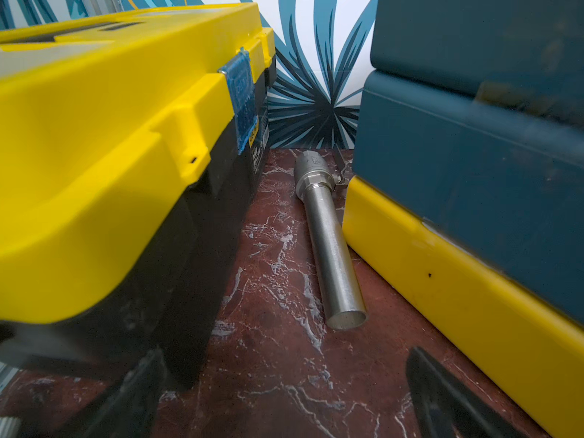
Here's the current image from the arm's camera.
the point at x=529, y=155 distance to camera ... 10.8cm
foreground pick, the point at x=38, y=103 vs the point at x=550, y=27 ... The point at x=38, y=103
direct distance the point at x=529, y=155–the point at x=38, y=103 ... 17.5cm
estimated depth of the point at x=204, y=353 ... 18.2cm
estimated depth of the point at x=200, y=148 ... 12.3cm
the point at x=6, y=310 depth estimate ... 6.0cm
